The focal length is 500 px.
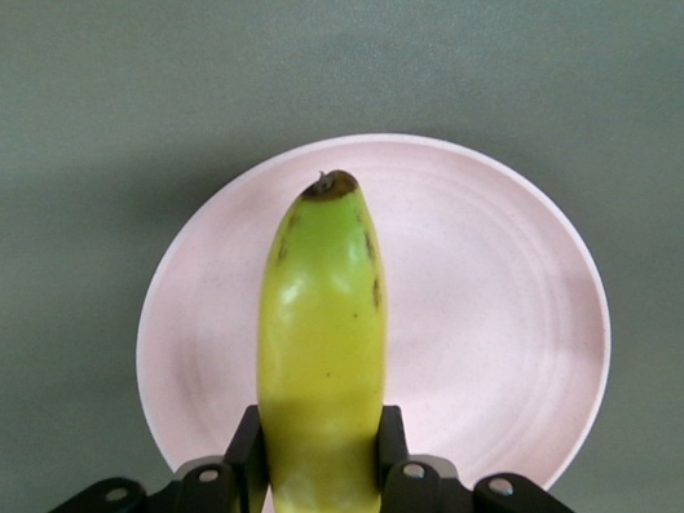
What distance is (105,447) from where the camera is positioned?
246 millimetres

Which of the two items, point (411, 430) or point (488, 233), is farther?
point (411, 430)

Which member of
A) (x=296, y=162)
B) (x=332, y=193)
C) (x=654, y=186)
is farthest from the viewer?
(x=654, y=186)

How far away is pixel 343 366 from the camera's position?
0.418 ft

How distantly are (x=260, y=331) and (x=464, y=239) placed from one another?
4.31 inches

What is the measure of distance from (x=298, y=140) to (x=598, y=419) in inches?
7.89

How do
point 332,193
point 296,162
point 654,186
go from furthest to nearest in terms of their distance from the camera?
point 654,186, point 296,162, point 332,193

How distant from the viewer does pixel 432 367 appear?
0.750ft

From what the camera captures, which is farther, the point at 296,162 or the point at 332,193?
the point at 296,162

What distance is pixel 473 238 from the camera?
209 mm

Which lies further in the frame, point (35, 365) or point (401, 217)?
point (35, 365)

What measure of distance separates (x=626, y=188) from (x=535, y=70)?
0.219ft

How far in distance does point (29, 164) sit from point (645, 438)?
12.48 inches

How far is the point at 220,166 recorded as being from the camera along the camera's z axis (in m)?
0.210

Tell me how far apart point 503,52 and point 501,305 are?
0.106m

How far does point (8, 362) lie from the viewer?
9.15 inches

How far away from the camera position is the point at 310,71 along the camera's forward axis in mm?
200

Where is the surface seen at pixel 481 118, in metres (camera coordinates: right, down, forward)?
(0.058, -0.058, 0.206)

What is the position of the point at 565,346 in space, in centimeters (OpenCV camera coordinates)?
(9.7, 3.9, 21.5)

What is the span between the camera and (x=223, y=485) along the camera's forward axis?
114 millimetres

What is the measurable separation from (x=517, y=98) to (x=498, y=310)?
0.091 metres

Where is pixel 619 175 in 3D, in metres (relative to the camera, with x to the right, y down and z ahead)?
(0.122, -0.036, 0.214)

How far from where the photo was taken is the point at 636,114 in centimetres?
20.7
